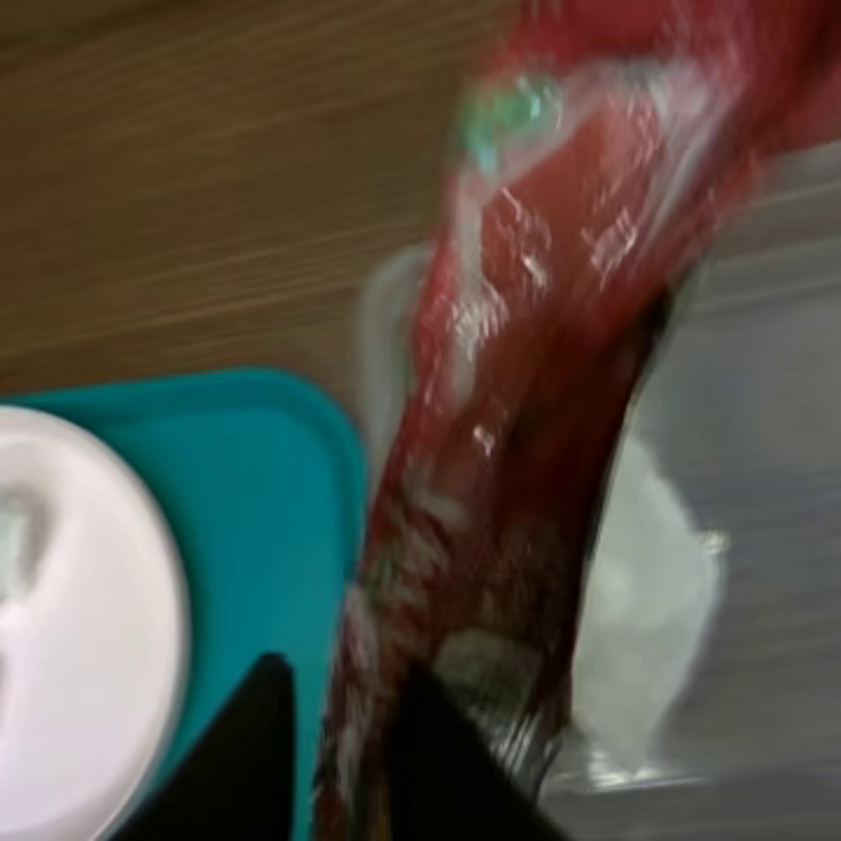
**Locate the white plate near [87, 643] first; is the teal tray near [237, 442] on its left or right side in the image?**
right

**Image-space vertical direction needed to move the white plate near [87, 643] onto the teal tray near [237, 442]: up or down?**
up

